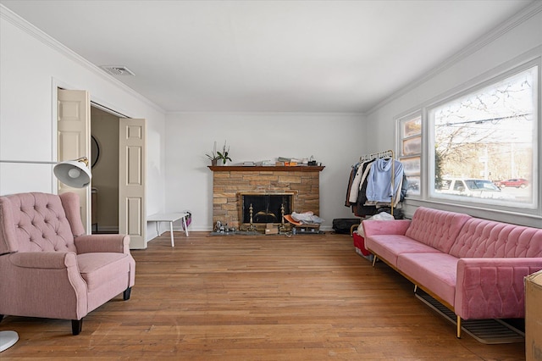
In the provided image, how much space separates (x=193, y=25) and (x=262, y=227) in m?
4.35

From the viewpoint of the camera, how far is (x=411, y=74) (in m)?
4.07

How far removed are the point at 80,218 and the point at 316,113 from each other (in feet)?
15.8

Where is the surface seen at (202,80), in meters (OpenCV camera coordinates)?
(-0.98, -1.45, 4.31)

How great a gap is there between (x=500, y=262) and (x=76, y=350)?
2929 mm

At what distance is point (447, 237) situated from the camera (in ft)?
10.3

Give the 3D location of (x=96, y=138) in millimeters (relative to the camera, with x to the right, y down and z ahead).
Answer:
(-3604, -864, 6160)

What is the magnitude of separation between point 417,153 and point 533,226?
2085 millimetres

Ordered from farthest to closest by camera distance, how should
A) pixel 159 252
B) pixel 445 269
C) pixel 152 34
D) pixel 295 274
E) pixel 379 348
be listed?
1. pixel 159 252
2. pixel 295 274
3. pixel 152 34
4. pixel 445 269
5. pixel 379 348

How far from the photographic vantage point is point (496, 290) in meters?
2.05

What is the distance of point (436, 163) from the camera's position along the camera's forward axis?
4066mm

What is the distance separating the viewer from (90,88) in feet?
12.4

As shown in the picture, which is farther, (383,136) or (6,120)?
(383,136)

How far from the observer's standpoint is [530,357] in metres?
1.73

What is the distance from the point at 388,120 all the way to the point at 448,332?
3.97 m

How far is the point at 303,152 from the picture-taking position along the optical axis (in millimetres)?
6520

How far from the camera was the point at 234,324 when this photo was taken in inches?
92.1

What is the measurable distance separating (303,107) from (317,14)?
11.1 feet

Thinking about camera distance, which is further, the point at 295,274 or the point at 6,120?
the point at 295,274

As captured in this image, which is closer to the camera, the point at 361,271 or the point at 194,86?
the point at 361,271

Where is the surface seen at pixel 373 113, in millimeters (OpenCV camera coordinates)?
(2106, -1360, 6117)

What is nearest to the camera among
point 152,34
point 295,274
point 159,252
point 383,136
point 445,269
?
point 445,269

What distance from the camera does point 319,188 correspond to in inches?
257
